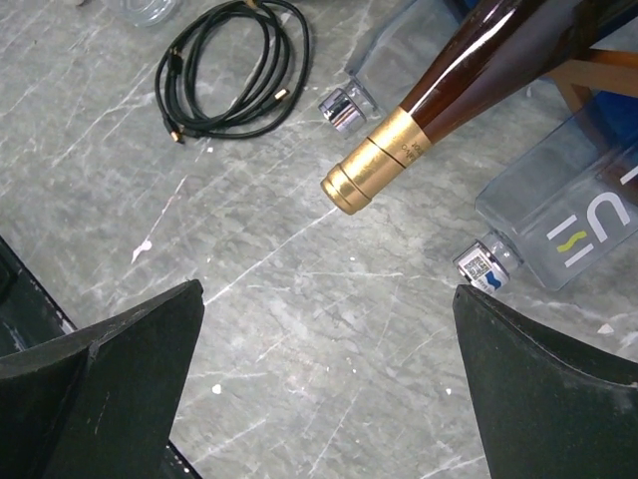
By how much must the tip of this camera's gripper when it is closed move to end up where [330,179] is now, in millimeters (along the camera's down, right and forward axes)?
(-52, 4, 95)

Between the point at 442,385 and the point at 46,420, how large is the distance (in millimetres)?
311

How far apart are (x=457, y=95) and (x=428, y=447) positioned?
0.867 feet

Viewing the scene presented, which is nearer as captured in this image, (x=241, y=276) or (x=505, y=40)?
(x=505, y=40)

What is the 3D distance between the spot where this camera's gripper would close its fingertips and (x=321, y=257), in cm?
24.7

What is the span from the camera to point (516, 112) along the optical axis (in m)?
0.347

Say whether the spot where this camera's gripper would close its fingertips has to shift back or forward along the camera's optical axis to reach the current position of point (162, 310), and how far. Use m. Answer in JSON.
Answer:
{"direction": "back", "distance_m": 0.030}

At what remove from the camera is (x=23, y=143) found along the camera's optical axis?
0.600m

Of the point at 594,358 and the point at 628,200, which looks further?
the point at 628,200

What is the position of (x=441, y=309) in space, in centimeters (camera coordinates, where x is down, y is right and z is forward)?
(5.7, 9.9, 34.7)

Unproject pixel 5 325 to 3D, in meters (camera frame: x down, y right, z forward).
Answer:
(0.106, -0.384, 0.547)

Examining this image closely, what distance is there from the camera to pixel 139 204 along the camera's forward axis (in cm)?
49.7

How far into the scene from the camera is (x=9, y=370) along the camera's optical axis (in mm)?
76

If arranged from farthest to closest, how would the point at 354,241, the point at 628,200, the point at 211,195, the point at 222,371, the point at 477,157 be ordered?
the point at 211,195 → the point at 222,371 → the point at 354,241 → the point at 477,157 → the point at 628,200

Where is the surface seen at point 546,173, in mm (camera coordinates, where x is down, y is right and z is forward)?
(-39, 133, 244)

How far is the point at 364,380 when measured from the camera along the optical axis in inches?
14.30

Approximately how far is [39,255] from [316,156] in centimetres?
38.2

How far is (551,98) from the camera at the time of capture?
338 millimetres

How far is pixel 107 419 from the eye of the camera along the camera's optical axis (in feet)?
0.303

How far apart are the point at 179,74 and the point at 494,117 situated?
352 mm

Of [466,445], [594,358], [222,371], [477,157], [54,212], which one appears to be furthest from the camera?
[54,212]

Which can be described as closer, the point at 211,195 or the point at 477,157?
the point at 477,157

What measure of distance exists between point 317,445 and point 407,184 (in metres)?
0.238

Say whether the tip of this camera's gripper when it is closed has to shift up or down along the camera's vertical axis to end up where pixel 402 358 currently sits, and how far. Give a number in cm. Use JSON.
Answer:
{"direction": "down", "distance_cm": 8.0}

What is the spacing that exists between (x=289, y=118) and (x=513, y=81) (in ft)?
0.843

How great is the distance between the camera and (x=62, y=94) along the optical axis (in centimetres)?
58.4

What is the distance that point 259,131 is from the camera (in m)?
0.440
